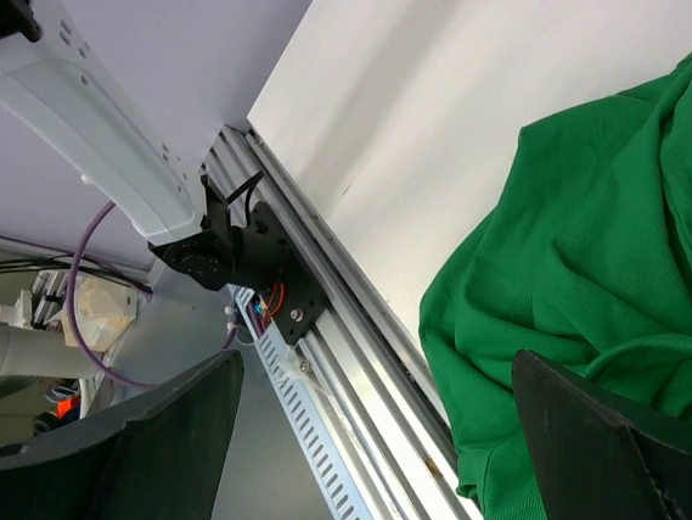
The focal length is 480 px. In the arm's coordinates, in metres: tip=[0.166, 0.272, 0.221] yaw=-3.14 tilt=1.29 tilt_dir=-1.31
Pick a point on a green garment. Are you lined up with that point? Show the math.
Green garment: pixel (615, 261)
Spot straight below the gripper: (601, 406)
Error right in the picture ≈ 0.031 m
Error up in the picture ≈ 0.079 m
Picture right, in the arm's axes = (cos(yaw), sin(yaw)) = (cos(-3.14), sin(-3.14)) = (-1.000, -0.002)
Picture up, in the arm's axes = (-sin(yaw), cos(yaw)) = (0.002, -1.000)
Move = error right × picture right + error up × picture up = 0.031 × (-1.000, -0.002) + 0.079 × (0.002, -1.000) = (-0.031, -0.079) m
New position = tip + move = (0.166, 0.272) + (-0.031, -0.079) = (0.135, 0.193) m
Distance to move = √((-0.031)² + (-0.079)²) = 0.085 m
Lined up (within 0.02 m)? 0.085 ≥ 0.02, so no
